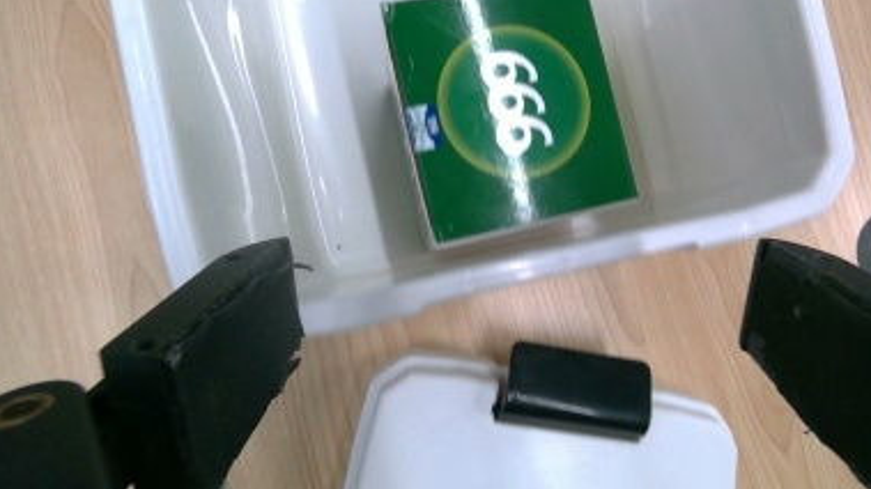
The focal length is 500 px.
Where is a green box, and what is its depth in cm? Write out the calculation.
Pixel: (499, 65)
Endpoints: (408, 127), (607, 80)
Size in pixels = sqrt((607 - 408)^2 + (127 - 80)^2) = 204 px
Real size ≈ 7.3 cm
Distance from the camera = focal length * real size / size in pixels = 500 * 7.3 / 204 = 17.9 cm
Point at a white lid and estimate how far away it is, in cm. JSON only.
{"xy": [437, 455], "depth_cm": 21.7}
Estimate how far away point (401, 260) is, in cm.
24.4
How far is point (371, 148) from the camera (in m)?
0.246
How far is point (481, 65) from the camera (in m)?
0.173
